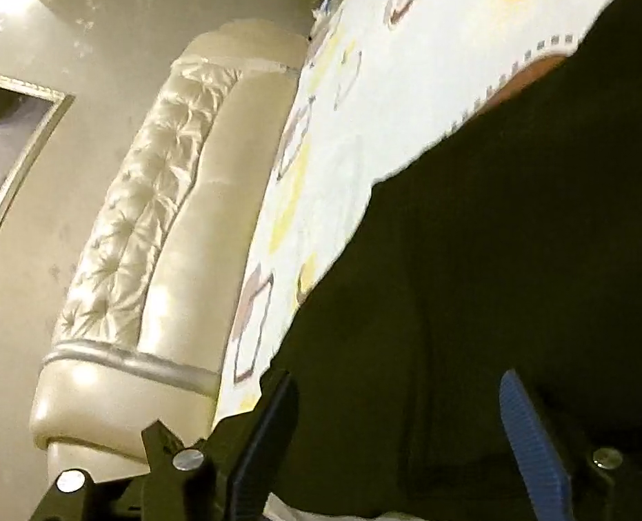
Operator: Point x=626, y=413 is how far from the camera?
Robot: 86 millimetres
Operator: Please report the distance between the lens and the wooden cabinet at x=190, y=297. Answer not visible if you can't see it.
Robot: not visible
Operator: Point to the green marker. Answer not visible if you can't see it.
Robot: not visible
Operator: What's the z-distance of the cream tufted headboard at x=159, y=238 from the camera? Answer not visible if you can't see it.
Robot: 1298 millimetres
